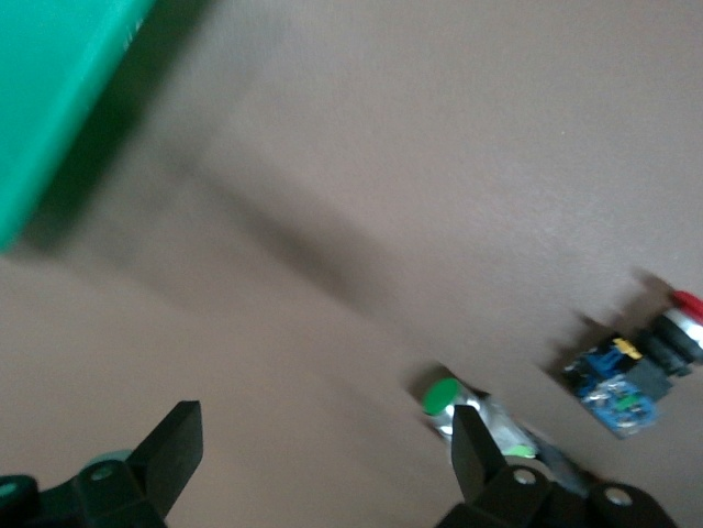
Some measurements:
Prompt: on the wrist cam picture how far up or down is the shallow green plastic tray seen at 62,46 from where the fingers aim
Response: Move 16.3 cm up.

Prompt: What's the approach distance from the fingertips to the shallow green plastic tray seen at 62,46?
Response: About 4.9 cm along the axis.

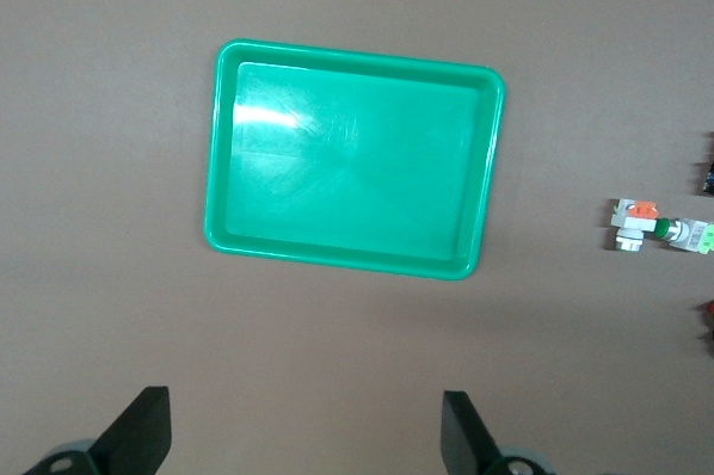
Prompt: on the wrist cam picture how far up or down is the shallow green plastic tray seen at 351,159 from where the fingers aim
Response: Move 12.9 cm up.

Prompt: What's the approach distance from the fingertips to the shallow green plastic tray seen at 351,159?
Response: About 42.1 cm along the axis.

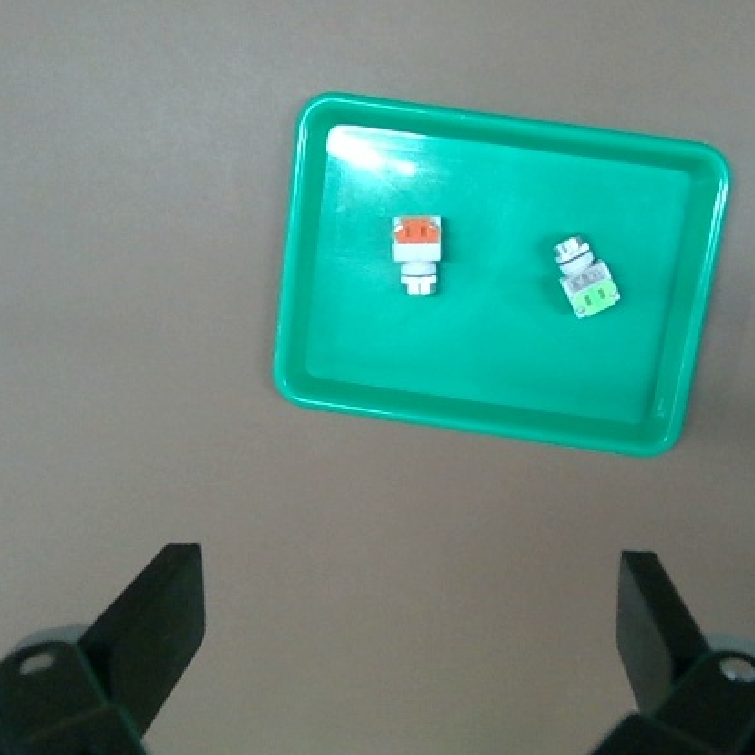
Prompt: What's the approach distance from the fingertips to the shallow green plastic tray seen at 489,354?
Response: About 43.5 cm along the axis.

